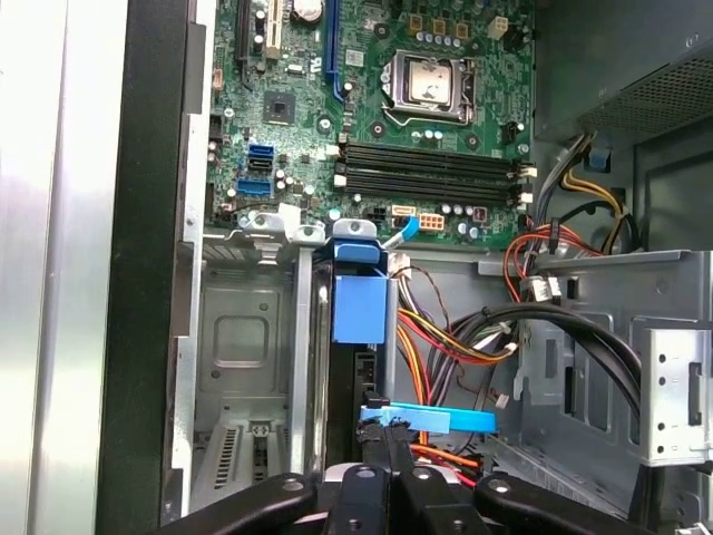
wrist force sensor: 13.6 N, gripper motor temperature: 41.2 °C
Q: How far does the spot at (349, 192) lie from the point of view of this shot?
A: 318 mm
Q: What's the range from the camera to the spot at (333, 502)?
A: 101 mm
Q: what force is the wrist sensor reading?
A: 13.6 N
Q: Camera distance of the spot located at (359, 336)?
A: 174 mm
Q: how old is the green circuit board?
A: can't tell from a photo
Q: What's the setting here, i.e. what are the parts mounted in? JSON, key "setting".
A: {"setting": "inside an open metal desktop computer case"}
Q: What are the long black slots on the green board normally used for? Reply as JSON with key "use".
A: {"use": "holding memory (RAM) modules"}
